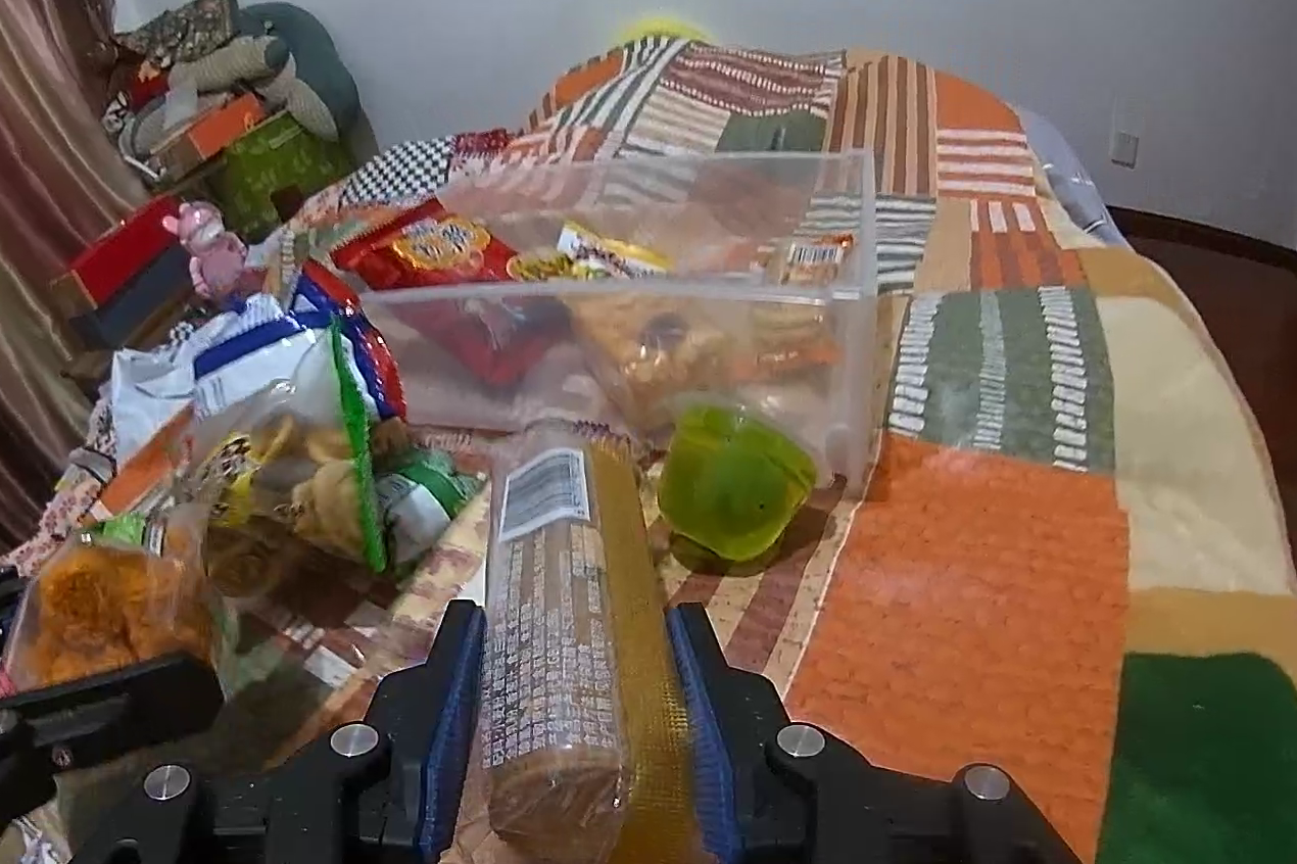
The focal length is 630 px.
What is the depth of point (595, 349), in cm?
22.4
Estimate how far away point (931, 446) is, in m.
0.215
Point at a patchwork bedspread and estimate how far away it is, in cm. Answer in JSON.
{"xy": [1061, 591], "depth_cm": 14.9}
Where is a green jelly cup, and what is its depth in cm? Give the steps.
Position in the image: (738, 480)
Edge pixels: (669, 445), (790, 518)
Apparent size = sqrt((790 - 669)^2 + (518 - 445)^2) = 141 px
True size ≈ 4.6 cm
Depth = focal length * true size / apparent size = 630 * 4.6 / 141 = 20.6 cm
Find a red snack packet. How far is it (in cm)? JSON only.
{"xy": [432, 245], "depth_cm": 31.7}
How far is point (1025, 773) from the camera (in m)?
0.118
